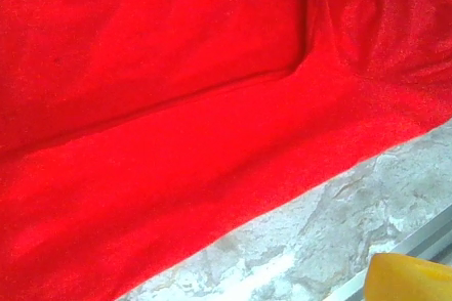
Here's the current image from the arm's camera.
> gripper has to go right for the red cloth at column 94, row 73?
No
> Distance the end effector must still advance to draw level with the red cloth at column 94, row 73?
20.5cm
